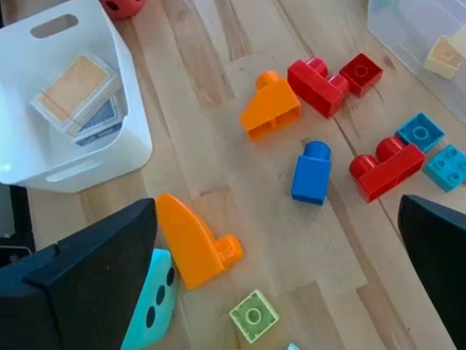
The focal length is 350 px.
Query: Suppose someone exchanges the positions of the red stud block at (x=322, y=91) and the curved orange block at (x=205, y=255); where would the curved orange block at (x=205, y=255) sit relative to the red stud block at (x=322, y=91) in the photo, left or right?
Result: Right
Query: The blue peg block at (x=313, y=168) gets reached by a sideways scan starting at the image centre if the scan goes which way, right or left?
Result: Right
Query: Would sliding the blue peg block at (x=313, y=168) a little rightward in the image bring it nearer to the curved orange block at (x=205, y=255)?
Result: No
